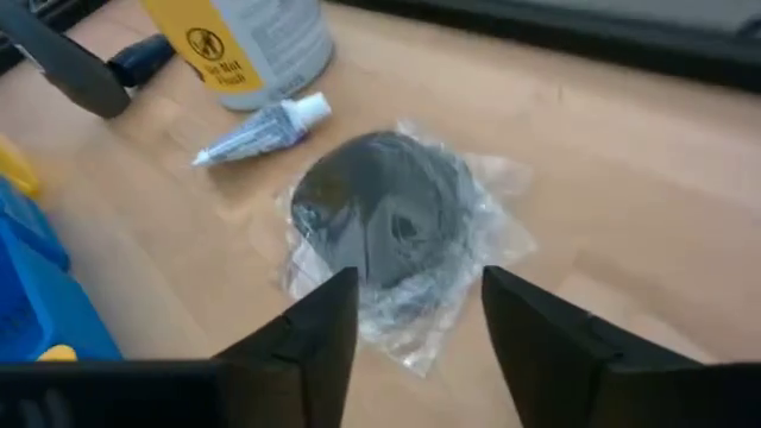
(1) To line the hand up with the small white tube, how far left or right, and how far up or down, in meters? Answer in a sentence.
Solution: Shift it 0.091 meters to the left and 0.018 meters up.
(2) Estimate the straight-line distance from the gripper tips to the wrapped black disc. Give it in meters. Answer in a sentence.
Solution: The wrapped black disc is 0.078 meters away.
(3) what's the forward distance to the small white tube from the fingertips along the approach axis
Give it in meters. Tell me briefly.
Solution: About 0.156 meters along the axis.
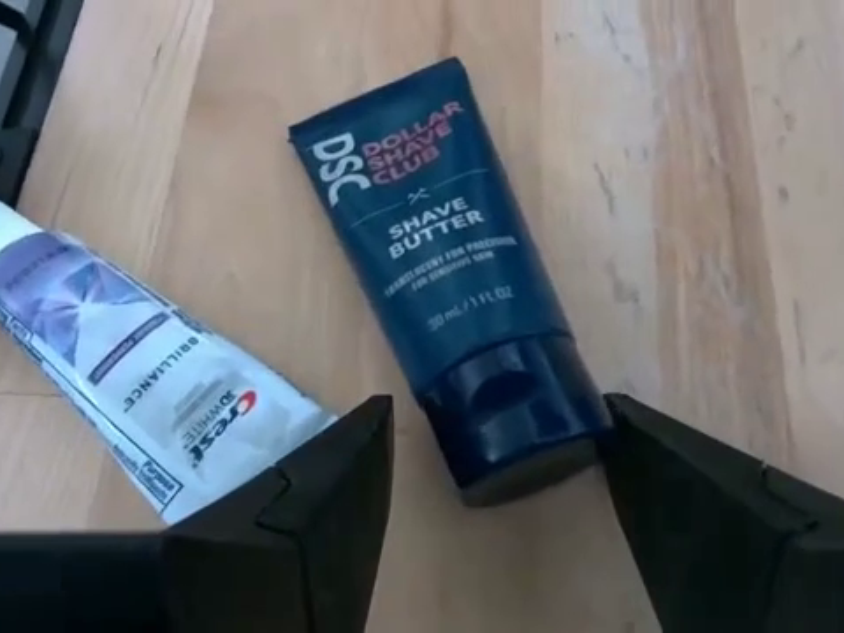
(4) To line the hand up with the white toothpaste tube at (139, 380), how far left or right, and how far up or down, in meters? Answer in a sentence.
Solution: Shift it 0.069 meters to the left and 0.006 meters up.
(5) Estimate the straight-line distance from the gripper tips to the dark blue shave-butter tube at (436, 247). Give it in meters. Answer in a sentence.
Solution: The dark blue shave-butter tube at (436, 247) is 0.035 meters away.
